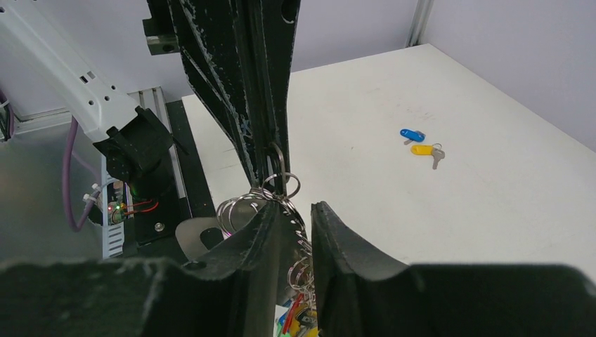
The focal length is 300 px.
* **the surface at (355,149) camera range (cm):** 58
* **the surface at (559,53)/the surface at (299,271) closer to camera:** surface at (299,271)
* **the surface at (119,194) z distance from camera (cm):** 50
